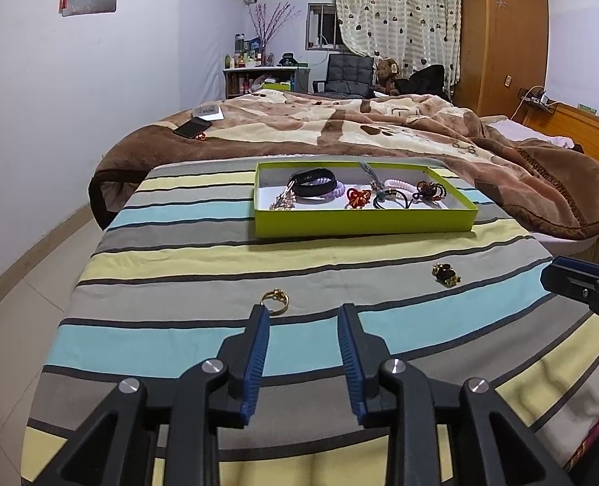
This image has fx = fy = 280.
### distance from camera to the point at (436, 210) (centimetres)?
The camera is 29.7cm from the point at (436, 210).

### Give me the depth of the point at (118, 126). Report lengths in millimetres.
Looks like 1326mm.

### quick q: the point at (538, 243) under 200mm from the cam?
no

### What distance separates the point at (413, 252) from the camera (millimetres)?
283mm, roughly.

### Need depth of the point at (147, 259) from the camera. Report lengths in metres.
It's roughly 0.258m from the lens.

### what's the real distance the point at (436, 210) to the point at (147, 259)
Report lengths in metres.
About 0.320m, straight-line.

